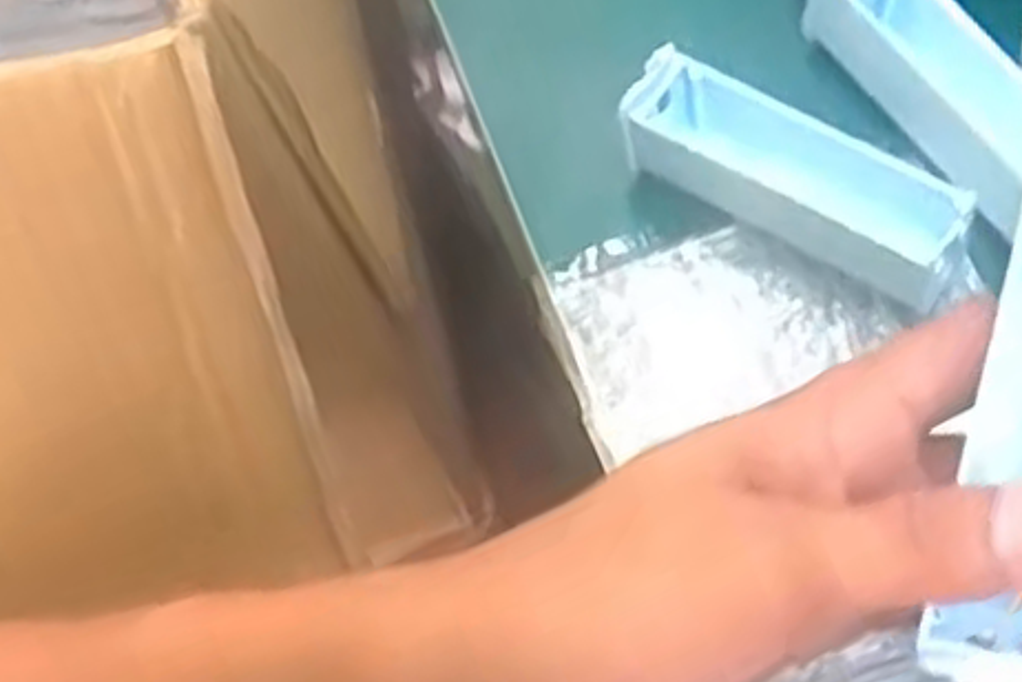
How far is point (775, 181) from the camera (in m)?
0.390
